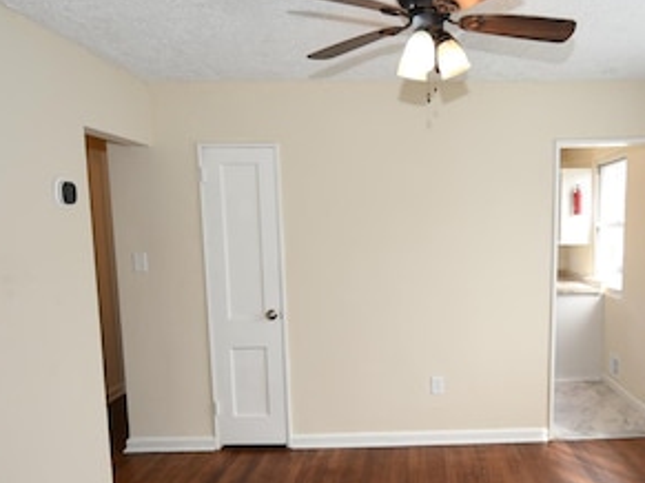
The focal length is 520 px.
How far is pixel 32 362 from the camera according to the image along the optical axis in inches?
106

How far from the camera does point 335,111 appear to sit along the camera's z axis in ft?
12.1

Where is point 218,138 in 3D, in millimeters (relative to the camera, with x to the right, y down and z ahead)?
(-633, -668, 3852)

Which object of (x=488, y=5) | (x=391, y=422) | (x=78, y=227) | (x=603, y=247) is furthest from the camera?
(x=603, y=247)

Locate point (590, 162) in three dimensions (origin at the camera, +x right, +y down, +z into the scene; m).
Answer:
(2.90, -0.84, 5.17)

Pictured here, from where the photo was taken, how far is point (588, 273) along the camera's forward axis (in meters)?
5.24

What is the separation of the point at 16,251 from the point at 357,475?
2.20 meters

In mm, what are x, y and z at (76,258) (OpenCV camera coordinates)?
(-1221, 119, 3054)

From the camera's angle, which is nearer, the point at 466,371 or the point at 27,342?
the point at 27,342

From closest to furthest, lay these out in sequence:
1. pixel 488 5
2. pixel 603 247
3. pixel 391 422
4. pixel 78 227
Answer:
pixel 488 5 → pixel 78 227 → pixel 391 422 → pixel 603 247

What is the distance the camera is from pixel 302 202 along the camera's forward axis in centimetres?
374

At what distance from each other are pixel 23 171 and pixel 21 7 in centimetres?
71

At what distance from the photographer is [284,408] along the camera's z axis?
378 cm

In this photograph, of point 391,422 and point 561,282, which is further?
point 561,282

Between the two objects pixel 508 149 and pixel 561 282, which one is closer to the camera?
pixel 508 149

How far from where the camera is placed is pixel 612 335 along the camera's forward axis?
4341 mm

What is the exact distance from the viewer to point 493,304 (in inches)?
139

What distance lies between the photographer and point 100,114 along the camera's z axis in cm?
337

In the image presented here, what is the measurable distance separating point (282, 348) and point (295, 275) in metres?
0.54

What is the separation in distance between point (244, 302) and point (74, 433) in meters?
1.30

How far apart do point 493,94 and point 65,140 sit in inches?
99.8

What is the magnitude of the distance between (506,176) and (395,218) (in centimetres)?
83

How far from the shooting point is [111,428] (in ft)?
14.6
